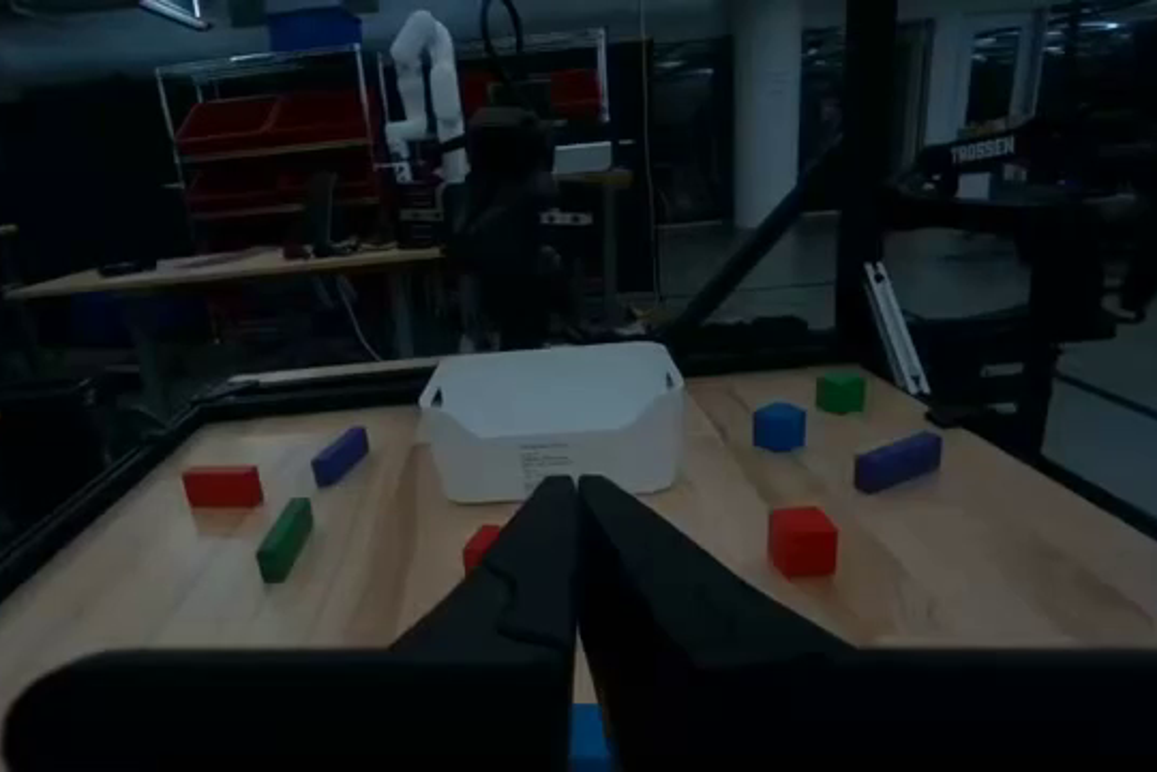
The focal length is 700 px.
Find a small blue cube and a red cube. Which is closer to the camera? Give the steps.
Small blue cube: at (780, 419), depth ≈ 56.1 cm
Red cube: at (804, 537), depth ≈ 39.9 cm
Depths: 39.9 < 56.1
Answer: red cube
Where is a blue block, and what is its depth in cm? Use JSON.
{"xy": [905, 459], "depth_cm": 49.3}
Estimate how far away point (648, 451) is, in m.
0.51
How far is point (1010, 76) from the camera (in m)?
4.46
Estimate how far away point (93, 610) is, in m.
0.45
